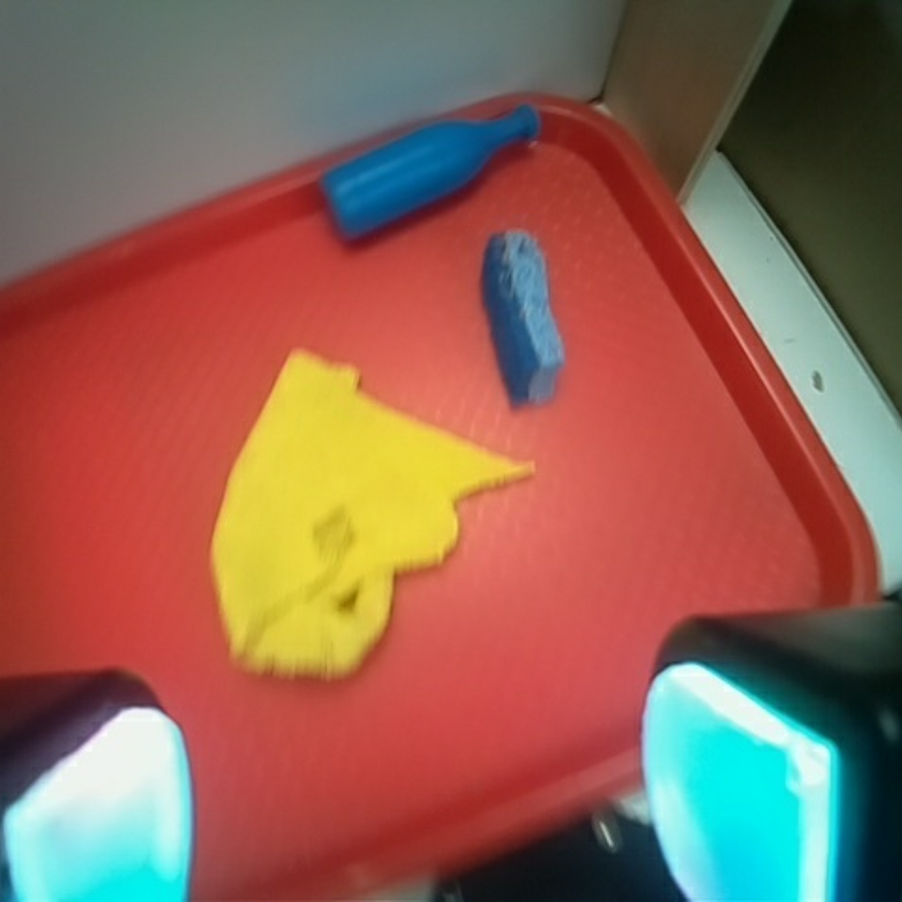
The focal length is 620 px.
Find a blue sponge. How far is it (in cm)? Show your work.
Location: (523, 316)
Endpoints: (504, 232), (540, 403)
Apparent span = √((540 - 504)² + (403 - 232)²) = 175 px
True span ≈ 7.7 cm
Distance from the camera = focal length · true span / apparent span = 620 · 7.7 / 175 = 27.3 cm
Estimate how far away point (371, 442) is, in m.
0.265
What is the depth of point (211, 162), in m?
0.282
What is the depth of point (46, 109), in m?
0.231
